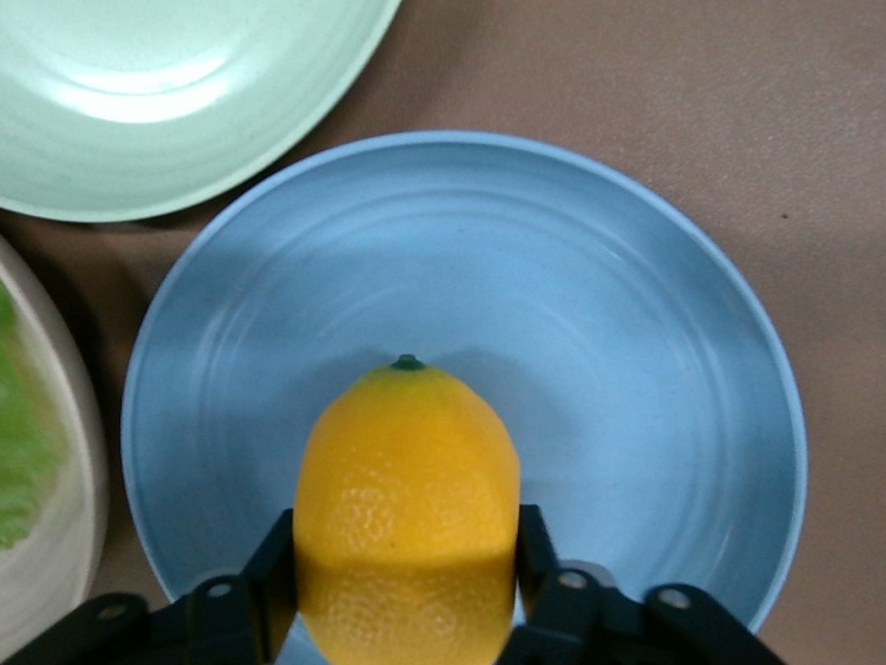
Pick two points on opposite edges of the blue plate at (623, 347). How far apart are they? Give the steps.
Real span ≈ 18.2 cm
Opposite edges: (133, 355), (798, 391)
Span in pixels = √((798 − 133)² + (391 − 355)²) = 666 px
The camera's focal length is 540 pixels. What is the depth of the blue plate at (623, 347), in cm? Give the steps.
Distance = focal length × real span / span in pixels = 540 × 18.2 / 666 = 14.8 cm
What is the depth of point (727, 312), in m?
0.14
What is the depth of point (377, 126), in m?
0.16
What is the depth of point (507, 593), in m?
0.13
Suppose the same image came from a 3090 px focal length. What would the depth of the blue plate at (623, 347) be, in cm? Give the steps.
Distance = focal length × real span / span in pixels = 3090 × 18.2 / 666 = 84.4 cm
